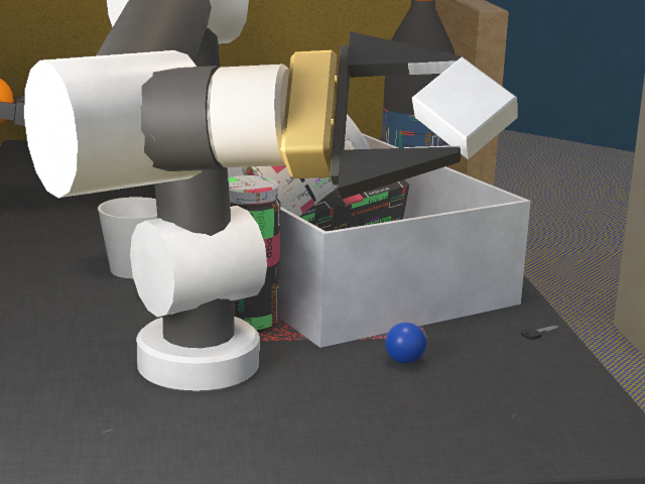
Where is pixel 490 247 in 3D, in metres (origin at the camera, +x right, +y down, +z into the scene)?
(0.180, 0.006, 1.215)

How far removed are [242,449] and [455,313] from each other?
361 millimetres

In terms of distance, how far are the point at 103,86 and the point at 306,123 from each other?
0.425ft

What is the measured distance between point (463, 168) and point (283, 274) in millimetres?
1602

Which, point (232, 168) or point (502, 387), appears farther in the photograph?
point (232, 168)

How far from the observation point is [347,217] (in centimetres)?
131.7

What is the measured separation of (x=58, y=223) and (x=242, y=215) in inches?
20.13

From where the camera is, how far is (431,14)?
1.44m

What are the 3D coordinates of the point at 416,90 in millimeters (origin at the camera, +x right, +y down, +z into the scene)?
(119, -192, 1440)

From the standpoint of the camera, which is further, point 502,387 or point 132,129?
point 502,387

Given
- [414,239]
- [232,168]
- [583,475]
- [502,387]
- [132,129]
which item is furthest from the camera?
[232,168]

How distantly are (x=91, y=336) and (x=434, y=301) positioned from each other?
0.36 m

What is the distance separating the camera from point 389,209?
1347 millimetres

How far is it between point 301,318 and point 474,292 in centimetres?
19.6

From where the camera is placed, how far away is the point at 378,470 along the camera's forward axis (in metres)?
0.91

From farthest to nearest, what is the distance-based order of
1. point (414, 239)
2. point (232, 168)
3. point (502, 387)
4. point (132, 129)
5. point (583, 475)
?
point (232, 168) → point (414, 239) → point (502, 387) → point (583, 475) → point (132, 129)

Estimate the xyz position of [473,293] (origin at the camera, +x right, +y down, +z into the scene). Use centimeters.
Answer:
(16.2, 5.6, 122.3)

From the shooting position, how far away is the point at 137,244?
1.04 m

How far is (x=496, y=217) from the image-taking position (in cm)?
120.7

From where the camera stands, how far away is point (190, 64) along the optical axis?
753 millimetres

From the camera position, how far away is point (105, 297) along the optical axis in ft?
4.08

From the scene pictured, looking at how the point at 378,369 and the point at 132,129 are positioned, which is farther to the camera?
the point at 378,369

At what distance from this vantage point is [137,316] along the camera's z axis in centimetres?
119.7
